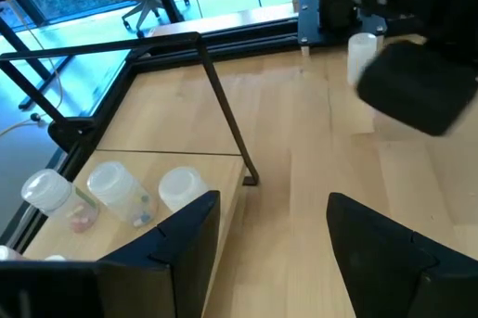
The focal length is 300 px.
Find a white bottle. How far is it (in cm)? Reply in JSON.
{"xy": [50, 192], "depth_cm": 25.6}
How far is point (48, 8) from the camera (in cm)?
313.0
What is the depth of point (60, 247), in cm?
28.1
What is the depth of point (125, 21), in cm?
279.9
